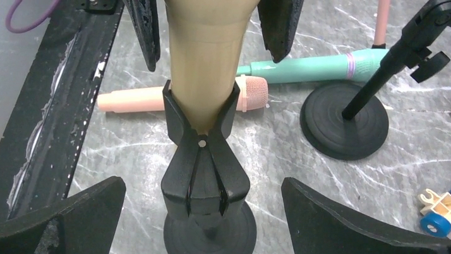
[request] Does the end effector need a leftward or rightward shift to align with the mint-green microphone located at x=354, y=66? Reply in plain English.
[reply] Confirmed: right.
[request] In which direction and by how much should the end effector translate sideways to align with the peach-pink microphone located at x=136, y=99? Measure in cm. Reply in plain English.
[reply] Probably 9.7 centimeters to the left.
[request] How much further along its pointing direction must the tool tip go to reach the level of the peach-pink microphone located at x=136, y=99? Measure in cm. Reply in plain English.
[reply] About 21.1 centimeters.
[request] The mint-green microphone located at x=354, y=66 — depth? Measure in cm. Reply in plain English.
[reply] Close to 37.3 centimeters.
